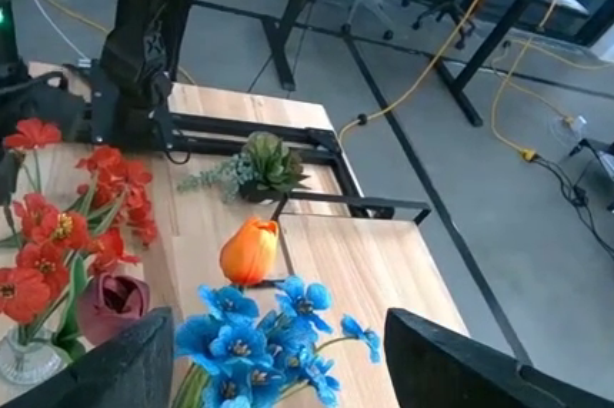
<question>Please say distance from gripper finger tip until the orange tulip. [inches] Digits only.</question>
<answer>6.9</answer>
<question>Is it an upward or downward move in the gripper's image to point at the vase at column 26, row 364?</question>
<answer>down</answer>
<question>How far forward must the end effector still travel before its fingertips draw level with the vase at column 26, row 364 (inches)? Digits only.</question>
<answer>9.4</answer>
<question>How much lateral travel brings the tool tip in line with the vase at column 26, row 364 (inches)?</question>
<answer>left by 7.8</answer>
